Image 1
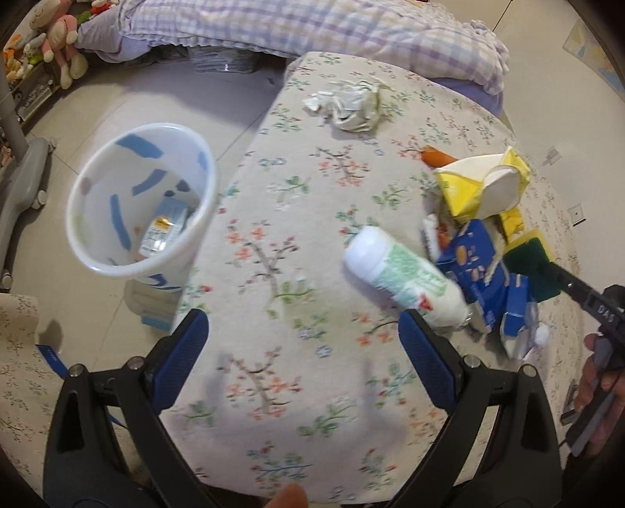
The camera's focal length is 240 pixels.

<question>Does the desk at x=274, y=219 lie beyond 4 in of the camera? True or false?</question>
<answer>True.</answer>
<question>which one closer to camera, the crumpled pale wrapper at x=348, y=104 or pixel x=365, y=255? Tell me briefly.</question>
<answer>Should be pixel x=365, y=255.</answer>
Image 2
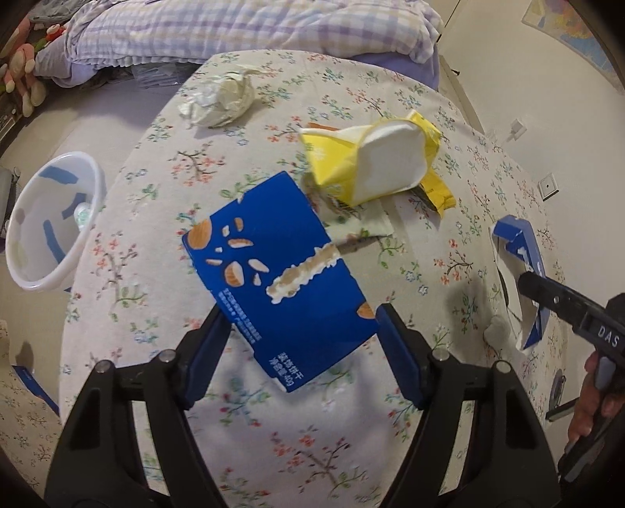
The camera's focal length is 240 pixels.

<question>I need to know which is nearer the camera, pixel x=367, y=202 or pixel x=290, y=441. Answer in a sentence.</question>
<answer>Pixel x=290, y=441 is the nearer one.</answer>
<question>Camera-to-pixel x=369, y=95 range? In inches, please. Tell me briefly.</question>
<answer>Approximately 11.5 in.</answer>
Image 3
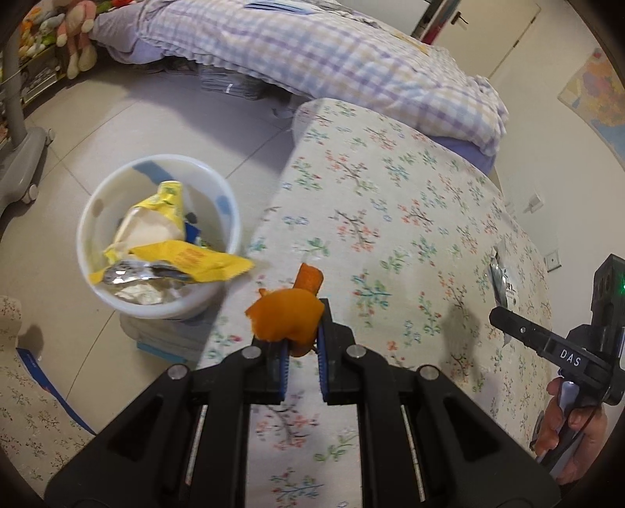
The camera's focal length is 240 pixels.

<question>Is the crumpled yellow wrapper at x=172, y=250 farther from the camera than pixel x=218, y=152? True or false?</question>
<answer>False.</answer>
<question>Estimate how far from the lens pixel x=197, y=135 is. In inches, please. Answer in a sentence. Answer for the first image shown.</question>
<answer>It's about 8.9 in away.</answer>
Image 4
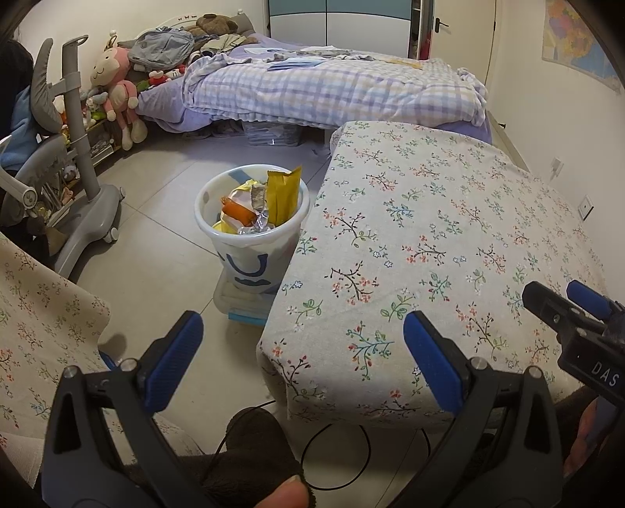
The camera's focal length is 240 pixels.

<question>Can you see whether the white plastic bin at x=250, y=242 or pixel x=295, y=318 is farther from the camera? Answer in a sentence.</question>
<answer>The white plastic bin at x=250, y=242 lies farther out.</answer>
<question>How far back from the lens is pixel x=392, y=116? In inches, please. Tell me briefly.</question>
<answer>22.0 in, roughly.</answer>
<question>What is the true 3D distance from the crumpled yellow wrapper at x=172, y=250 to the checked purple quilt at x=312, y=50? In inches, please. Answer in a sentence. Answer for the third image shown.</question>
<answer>They're about 19.9 in apart.</answer>
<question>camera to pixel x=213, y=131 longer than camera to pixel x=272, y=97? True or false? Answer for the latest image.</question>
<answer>True.</answer>
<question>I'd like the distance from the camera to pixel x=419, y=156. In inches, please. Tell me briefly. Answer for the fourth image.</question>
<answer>Estimated at 16.8 in.</answer>
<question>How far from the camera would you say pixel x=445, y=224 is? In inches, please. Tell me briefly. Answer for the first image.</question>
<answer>Roughly 7.8 in from the viewpoint.</answer>
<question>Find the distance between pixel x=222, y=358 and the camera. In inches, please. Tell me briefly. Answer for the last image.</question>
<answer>Looks like 19.4 in.</answer>
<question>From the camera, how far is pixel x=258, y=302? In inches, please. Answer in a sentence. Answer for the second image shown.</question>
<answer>It's 4.0 in away.</answer>
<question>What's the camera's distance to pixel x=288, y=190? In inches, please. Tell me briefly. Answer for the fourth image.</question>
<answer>13.8 in, roughly.</answer>
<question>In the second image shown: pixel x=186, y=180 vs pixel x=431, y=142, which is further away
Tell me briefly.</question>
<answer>pixel x=186, y=180</answer>
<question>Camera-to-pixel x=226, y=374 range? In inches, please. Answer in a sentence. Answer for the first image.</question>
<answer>It's roughly 5.6 in from the lens.</answer>
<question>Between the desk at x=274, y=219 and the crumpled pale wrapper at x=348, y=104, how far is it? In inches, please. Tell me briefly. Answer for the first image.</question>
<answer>Somewhere around 5.5 in.</answer>
